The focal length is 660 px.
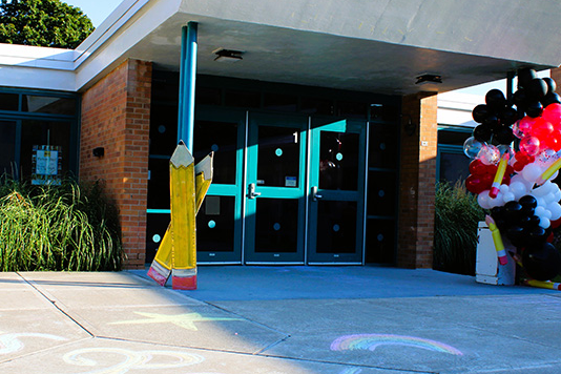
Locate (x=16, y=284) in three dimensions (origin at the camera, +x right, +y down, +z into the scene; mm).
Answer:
(-2925, 1074, 7168)

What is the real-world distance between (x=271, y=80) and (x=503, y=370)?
22.2 ft

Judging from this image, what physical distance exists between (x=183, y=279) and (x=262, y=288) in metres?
0.95

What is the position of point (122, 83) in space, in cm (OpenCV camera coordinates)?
(-218, -142, 908)

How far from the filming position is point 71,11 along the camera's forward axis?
114 feet

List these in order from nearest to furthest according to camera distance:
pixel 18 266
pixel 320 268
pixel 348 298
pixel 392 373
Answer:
1. pixel 392 373
2. pixel 348 298
3. pixel 18 266
4. pixel 320 268

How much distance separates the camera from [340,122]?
10.9 metres

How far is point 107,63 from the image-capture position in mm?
9376

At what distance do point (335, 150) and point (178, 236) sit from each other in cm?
427

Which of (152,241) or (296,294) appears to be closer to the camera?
(296,294)

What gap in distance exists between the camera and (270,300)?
21.6ft

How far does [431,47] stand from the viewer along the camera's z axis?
8.16 m

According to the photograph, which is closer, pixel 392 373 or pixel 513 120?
pixel 392 373

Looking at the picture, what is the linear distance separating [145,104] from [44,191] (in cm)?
189

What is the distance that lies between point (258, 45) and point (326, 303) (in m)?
3.36

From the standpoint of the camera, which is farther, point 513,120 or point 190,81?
point 513,120

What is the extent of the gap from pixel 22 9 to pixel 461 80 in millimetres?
29998

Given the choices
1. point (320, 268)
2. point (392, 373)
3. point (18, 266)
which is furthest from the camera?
point (320, 268)

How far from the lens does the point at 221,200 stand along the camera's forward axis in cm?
994

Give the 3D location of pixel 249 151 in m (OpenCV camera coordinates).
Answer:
(-0.48, -0.53, 10.09)

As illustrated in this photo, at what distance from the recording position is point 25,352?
4165 mm

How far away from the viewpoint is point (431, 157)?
11.0m

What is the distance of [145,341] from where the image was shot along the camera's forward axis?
4.61 meters
